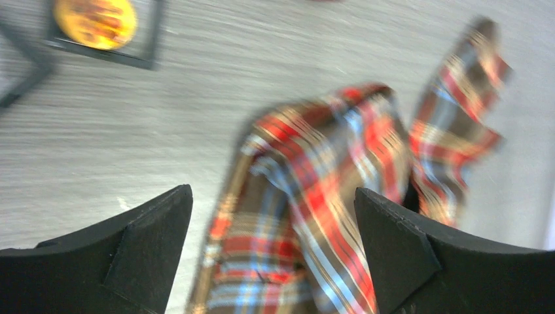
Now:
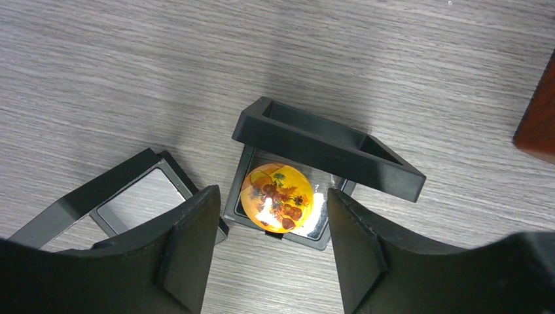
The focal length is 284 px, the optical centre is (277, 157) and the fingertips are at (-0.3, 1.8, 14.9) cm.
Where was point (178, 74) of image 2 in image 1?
out of view
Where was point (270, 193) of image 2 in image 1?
[86, 8]
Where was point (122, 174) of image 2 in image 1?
out of view
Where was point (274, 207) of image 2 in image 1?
[93, 19]
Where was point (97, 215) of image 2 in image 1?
out of view
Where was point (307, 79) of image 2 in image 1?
out of view
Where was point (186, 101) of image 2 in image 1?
out of view
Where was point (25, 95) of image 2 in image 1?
out of view
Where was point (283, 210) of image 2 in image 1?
[103, 21]
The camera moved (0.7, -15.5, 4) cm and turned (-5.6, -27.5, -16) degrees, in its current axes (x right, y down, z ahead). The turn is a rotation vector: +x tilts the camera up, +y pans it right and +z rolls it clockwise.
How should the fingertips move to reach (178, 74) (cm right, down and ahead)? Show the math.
Same point in image 1: out of view, so can't triangulate
Depth by eye ≈ 16.1 cm
Right of the camera = (x - centre x) · depth / focal length = (178 - 277) · 16.1 / 284 = -5.6 cm
Down from the camera = (y - centre y) · depth / focal length = (74 - 157) · 16.1 / 284 = -4.7 cm
From the fingertips = (right, down, depth) - fingertips = (-5.6, -4.7, 16.1) - (-0.3, 1.8, 14.9) = (-5.3, -6.5, 1.2) cm
Between the fingers? no
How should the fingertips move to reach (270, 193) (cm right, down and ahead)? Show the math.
Same point in image 1: (86, 8)
Lens distortion: small
With the camera's turn undone = (86, 8) rotated by (5.6, 27.5, 16) degrees = (283, -30)
Parallax in y = -30 - 193 = -223 px
Pixels from centre = -30 - 157 = -187 px
Depth = (focal length · move down - pixels from centre · move ahead) / parallax = (284 · (-15.5) - (-187) · 4) / (-223) = (-4402 - (-748)) / (-223) = -3654 / (-223) = 16.4 cm
Right of the camera = (x - centre x) · depth / focal length = (270 - 277) · 16.4 / 284 = -0.4 cm
Down from the camera = (y - centre y) · depth / focal length = (193 - 157) · 16.4 / 284 = 2.1 cm
From the fingertips = (right, down, depth) - fingertips = (-0.4, 2.1, 16.4) - (-0.3, 1.8, 14.9) = (-0.1, 0.3, 1.5) cm
Between the fingers? maybe
